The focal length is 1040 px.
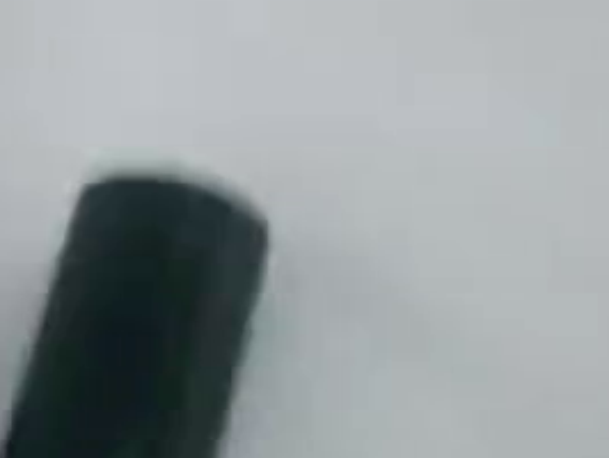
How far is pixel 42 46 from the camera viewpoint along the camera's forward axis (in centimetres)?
19.8

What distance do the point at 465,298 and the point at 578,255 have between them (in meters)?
0.024

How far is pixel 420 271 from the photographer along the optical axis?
0.689ft

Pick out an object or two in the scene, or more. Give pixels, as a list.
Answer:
- black sleeve [127,381]

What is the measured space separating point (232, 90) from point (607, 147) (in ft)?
0.239

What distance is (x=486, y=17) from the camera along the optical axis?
18.8 cm

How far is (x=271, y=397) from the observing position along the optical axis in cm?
22.5

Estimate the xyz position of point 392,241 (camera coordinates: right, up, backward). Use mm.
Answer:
(18, -3, -208)

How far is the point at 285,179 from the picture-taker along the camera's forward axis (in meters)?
0.205

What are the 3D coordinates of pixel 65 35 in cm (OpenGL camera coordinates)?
(-4.4, 3.6, -19.6)

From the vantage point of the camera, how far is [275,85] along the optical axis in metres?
0.197

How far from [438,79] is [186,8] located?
1.90 inches

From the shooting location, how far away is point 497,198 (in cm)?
20.2

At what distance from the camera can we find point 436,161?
0.200m

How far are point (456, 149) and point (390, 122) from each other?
14mm
